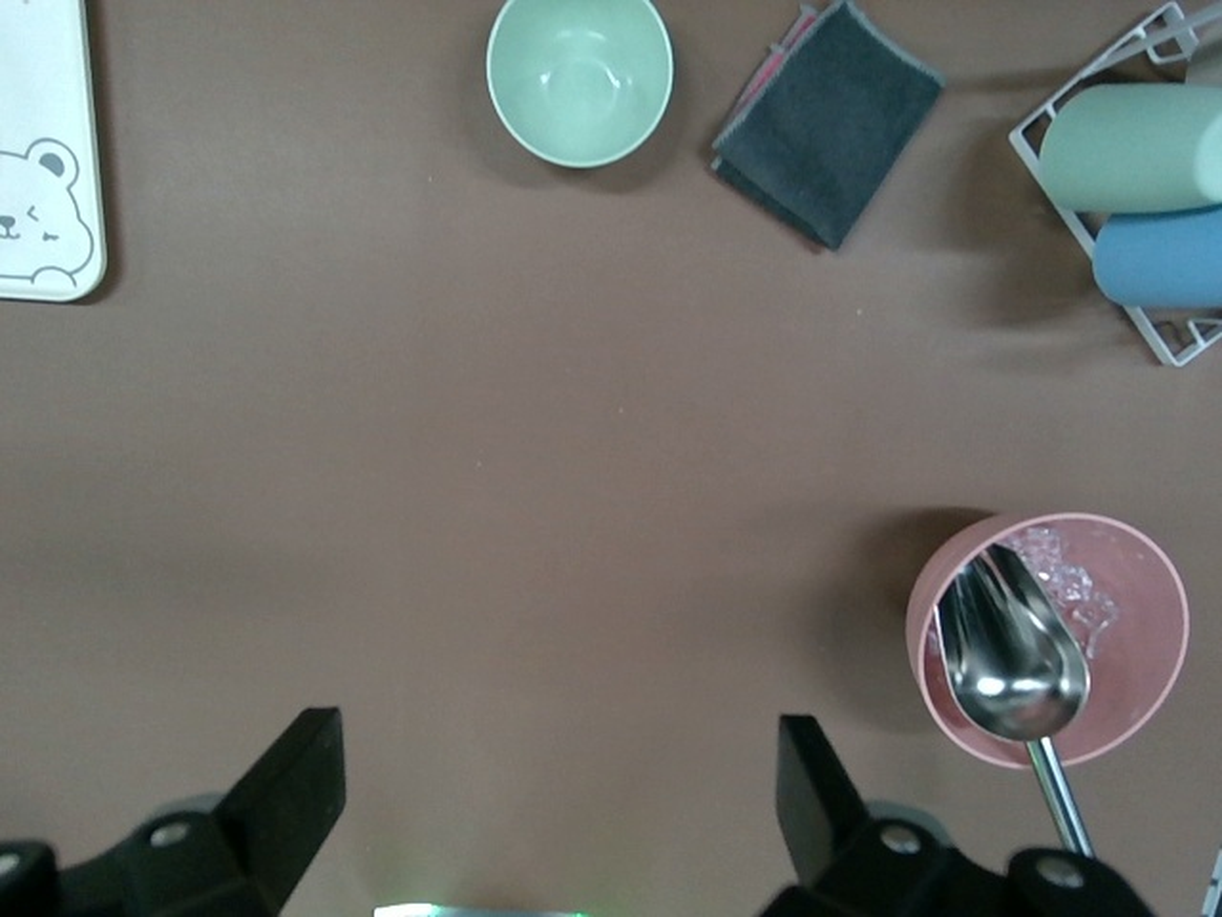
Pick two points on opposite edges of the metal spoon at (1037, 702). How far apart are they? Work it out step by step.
Actual size ~ 8.1 cm
Edge pixels: (993, 732), (1087, 670)
Size in pixels = sqrt((1087 - 993)**2 + (732 - 670)**2) = 113 px
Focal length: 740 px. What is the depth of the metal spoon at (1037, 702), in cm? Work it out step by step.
Depth = focal length * actual size / size in pixels = 740 * 8.1 / 113 = 53.0 cm
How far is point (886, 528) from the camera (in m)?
0.598
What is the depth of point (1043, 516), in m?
0.504
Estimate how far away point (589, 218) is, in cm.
54.2
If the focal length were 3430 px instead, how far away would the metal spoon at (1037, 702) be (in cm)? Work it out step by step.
Depth = focal length * actual size / size in pixels = 3430 * 8.1 / 113 = 245.9 cm
